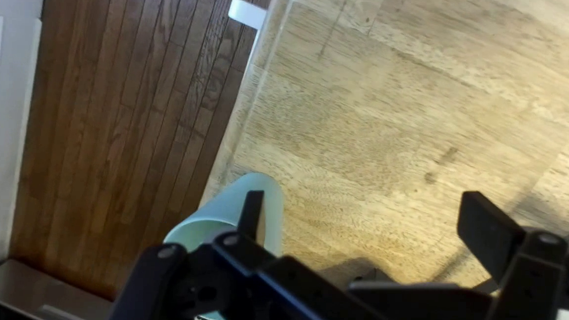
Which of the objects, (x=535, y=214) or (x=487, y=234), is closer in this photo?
(x=487, y=234)

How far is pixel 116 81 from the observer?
131.5 centimetres

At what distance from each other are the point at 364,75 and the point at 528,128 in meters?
0.150

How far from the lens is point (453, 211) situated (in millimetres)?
347

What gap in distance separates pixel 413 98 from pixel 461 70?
0.045 meters

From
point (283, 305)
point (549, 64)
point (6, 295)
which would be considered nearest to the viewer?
point (283, 305)

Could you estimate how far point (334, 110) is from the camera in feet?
1.096

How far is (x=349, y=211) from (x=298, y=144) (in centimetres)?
8.7

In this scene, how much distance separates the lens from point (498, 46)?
0.293m

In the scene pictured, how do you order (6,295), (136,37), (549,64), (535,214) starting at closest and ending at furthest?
(549,64) → (535,214) → (136,37) → (6,295)

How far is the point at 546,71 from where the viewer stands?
29.4 centimetres

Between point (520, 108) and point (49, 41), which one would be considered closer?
point (520, 108)

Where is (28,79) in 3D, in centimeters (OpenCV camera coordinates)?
(-93.1, -29.4, 134.4)

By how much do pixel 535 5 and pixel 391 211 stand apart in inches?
8.34

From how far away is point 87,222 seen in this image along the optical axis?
5.094 ft

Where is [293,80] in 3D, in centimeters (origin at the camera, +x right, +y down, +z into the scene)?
(0.9, -7.3, 33.1)

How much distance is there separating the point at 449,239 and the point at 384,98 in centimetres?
15.9

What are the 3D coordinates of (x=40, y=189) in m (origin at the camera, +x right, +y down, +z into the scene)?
(-1.015, 0.123, 1.537)

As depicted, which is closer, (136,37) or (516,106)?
(516,106)

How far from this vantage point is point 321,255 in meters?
0.388

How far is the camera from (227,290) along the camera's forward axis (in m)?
0.117

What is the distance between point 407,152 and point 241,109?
163 mm

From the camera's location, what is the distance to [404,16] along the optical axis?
29.8 cm
